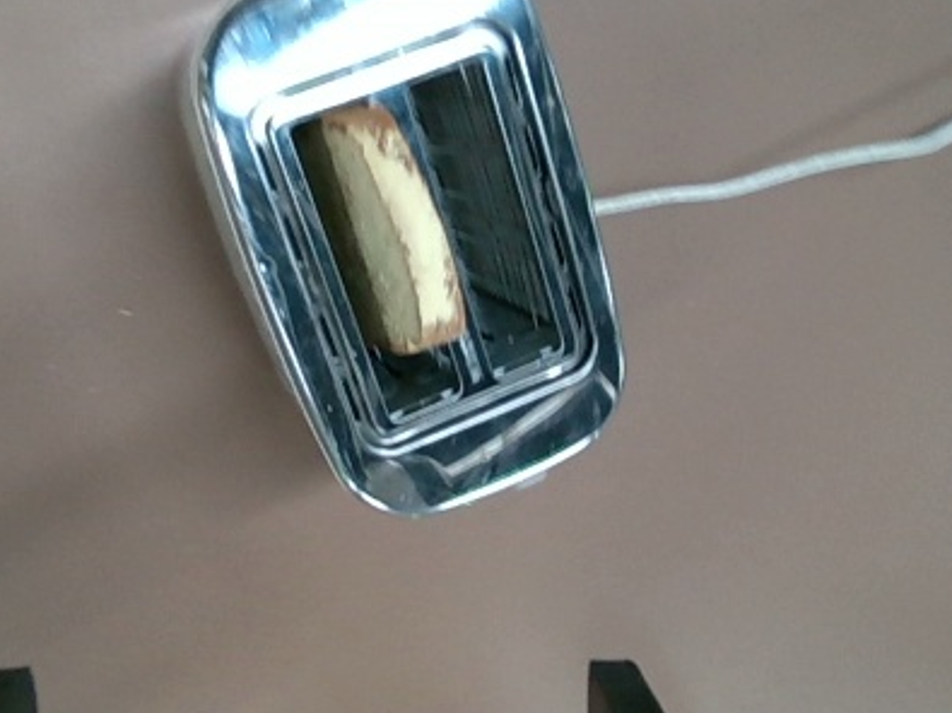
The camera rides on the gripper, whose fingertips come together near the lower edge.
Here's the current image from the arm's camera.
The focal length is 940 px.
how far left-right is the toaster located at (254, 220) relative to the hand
left 37 mm
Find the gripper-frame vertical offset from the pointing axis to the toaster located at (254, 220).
up 83 mm
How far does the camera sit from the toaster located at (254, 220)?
384 mm
